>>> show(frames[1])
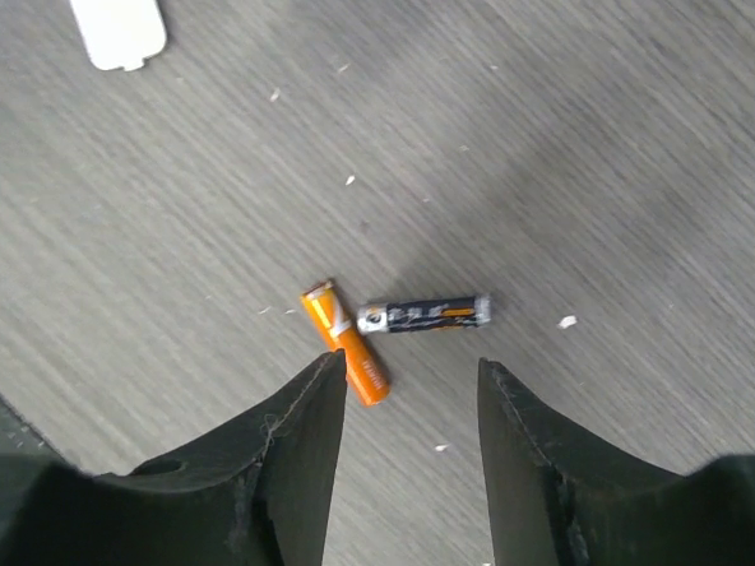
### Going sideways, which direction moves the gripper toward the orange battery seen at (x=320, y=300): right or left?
Left.

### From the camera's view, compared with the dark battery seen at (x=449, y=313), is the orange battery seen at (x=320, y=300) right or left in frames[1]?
Left.

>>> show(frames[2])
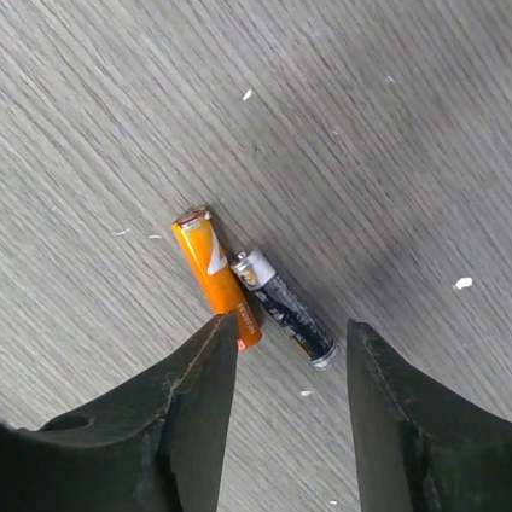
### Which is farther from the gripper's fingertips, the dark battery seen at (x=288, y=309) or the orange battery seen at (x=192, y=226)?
The orange battery.

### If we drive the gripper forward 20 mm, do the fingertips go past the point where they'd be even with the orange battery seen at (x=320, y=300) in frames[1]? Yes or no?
No.

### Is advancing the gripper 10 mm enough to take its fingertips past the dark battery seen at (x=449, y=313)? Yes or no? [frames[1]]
No.

